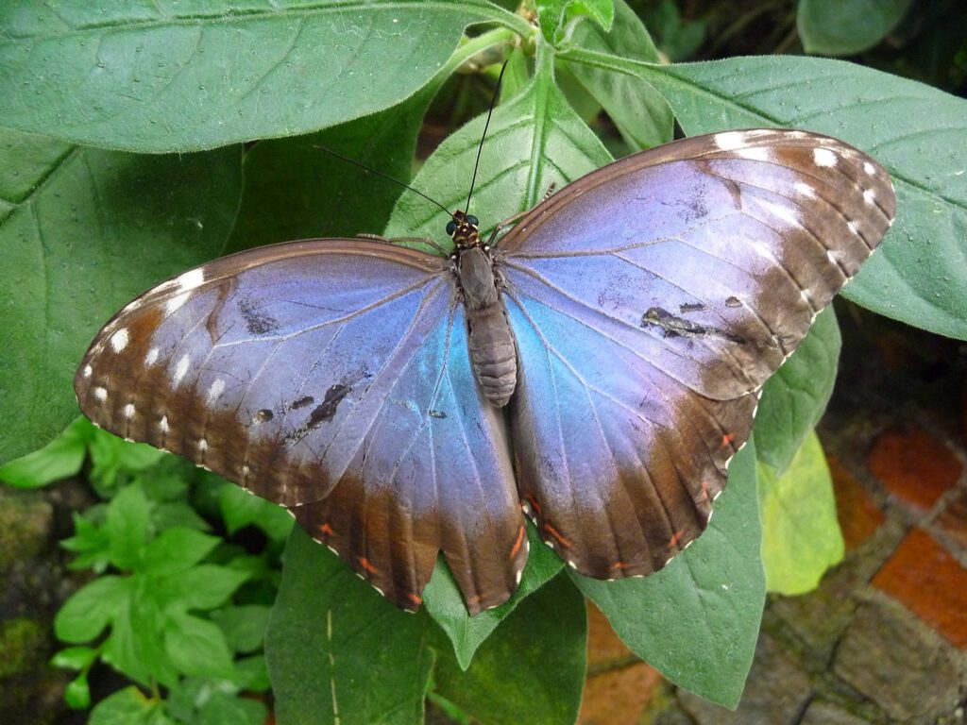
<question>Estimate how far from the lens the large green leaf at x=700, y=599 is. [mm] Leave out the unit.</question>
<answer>193</answer>
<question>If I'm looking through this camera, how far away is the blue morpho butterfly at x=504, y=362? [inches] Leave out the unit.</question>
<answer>7.2</answer>
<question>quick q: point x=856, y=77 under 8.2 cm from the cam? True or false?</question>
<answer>false</answer>
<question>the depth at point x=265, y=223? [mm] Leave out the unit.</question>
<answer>217</answer>
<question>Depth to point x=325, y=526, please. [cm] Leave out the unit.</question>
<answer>18.5</answer>
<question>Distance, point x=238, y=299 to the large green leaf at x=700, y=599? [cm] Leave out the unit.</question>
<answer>8.6</answer>
